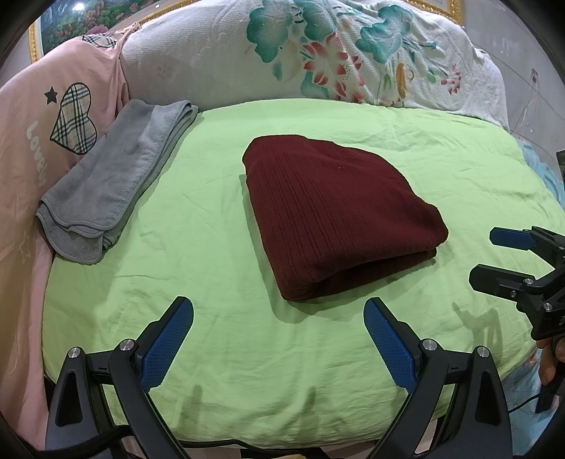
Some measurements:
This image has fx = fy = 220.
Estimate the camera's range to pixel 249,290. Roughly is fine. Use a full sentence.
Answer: Relative to the camera, pixel 249,290 sits at a depth of 244 millimetres.
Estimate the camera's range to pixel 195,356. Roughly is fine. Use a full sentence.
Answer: Relative to the camera, pixel 195,356 sits at a depth of 197 millimetres.
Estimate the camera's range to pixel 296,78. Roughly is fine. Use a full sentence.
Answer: Relative to the camera, pixel 296,78 sits at a depth of 486 millimetres.
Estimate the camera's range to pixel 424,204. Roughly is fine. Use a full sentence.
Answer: Relative to the camera, pixel 424,204 sits at a depth of 242 millimetres.
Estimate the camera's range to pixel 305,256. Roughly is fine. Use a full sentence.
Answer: Relative to the camera, pixel 305,256 sits at a depth of 193 millimetres.
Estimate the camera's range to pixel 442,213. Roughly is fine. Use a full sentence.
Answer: Relative to the camera, pixel 442,213 sits at a depth of 294 millimetres.
